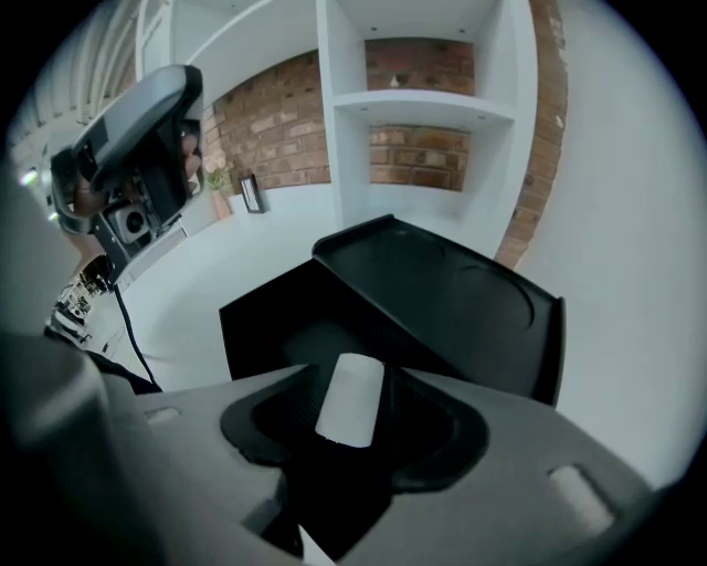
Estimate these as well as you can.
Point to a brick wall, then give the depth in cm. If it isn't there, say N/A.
x=409, y=149, 42 cm
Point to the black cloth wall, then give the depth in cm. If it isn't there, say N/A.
N/A
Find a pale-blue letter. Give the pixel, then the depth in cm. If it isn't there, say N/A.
N/A
